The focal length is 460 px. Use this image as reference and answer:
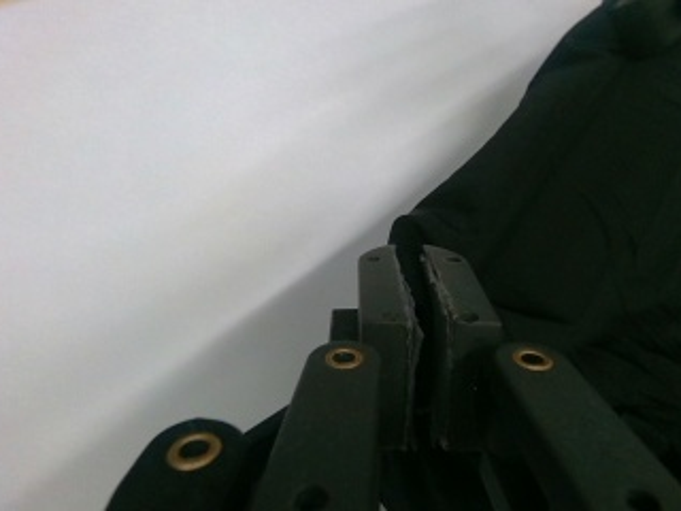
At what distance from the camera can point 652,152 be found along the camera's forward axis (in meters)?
0.177

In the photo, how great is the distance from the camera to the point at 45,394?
0.152 metres

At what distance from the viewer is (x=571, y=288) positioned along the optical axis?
0.524 feet

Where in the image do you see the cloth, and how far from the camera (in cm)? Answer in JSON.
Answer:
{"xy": [641, 224], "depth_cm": 17.3}

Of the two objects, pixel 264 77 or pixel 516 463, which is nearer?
pixel 516 463

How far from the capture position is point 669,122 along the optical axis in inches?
7.05

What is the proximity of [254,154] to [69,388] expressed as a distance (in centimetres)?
11.8

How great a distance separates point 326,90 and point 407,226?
121mm

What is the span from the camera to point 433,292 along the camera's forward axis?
0.092 meters

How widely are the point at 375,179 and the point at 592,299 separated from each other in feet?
0.340

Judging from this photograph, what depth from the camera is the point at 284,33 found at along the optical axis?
10.39 inches

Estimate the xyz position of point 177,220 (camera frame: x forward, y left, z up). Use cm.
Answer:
(19.1, 6.6, 1.4)

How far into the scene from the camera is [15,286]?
0.171 meters

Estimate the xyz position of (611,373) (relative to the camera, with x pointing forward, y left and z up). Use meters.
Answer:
(0.158, -0.097, -0.042)

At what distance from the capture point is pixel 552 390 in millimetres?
63

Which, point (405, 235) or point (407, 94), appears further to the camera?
point (407, 94)

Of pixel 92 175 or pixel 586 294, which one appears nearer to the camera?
pixel 586 294

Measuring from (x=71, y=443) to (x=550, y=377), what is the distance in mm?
142
